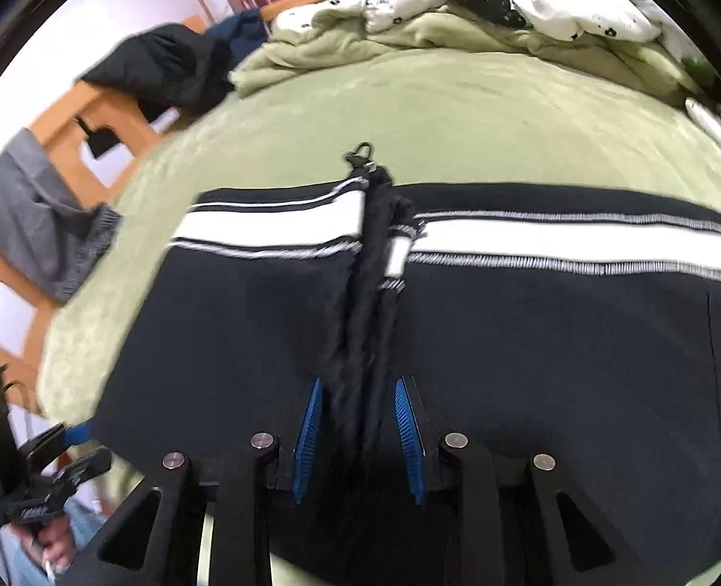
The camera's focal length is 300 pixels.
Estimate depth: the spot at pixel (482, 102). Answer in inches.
The spot at pixel (482, 102) has a depth from the camera of 11.4 in.

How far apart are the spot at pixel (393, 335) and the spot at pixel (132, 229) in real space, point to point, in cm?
The distance of the spot at pixel (393, 335) from the spot at pixel (132, 229) is about 53.6 cm.

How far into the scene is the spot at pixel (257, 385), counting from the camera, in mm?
The camera sees the spot at pixel (257, 385) at a depth of 136 mm.

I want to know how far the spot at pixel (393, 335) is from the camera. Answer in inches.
The spot at pixel (393, 335) sits 5.3 in from the camera.

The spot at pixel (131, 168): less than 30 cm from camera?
Nope

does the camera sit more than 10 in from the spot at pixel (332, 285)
Nope

